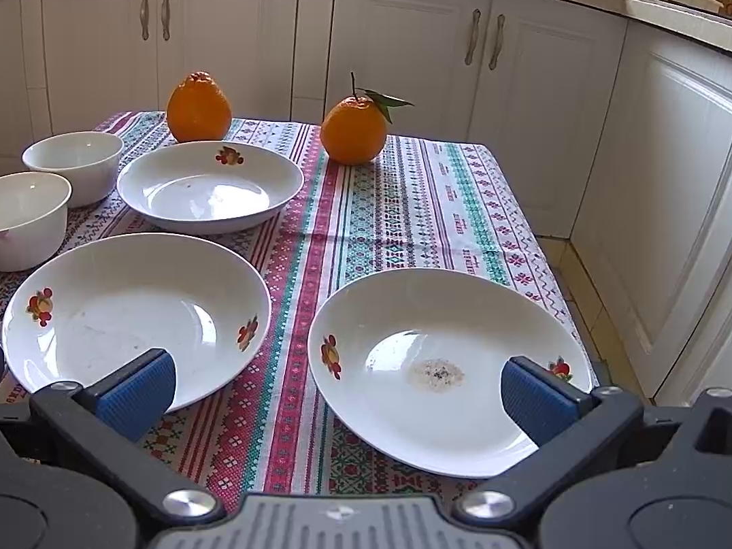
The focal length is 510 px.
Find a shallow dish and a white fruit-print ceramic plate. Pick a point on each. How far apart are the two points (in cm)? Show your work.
Shallow dish: at (408, 349), depth ≈ 33.8 cm
White fruit-print ceramic plate: at (192, 186), depth ≈ 51.5 cm
Offset across the image ≈ 24.0 cm
Depth offset = 51.5 − 33.8 = 17.7 cm
Straight-line distance = √(offset across the image² + depth offset²) = √(24.0² + 17.7²) = 29.8 cm
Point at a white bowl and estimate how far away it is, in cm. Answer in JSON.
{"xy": [22, 205], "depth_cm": 39.8}
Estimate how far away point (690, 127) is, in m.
0.82
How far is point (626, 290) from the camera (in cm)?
105.6
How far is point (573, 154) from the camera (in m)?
1.28
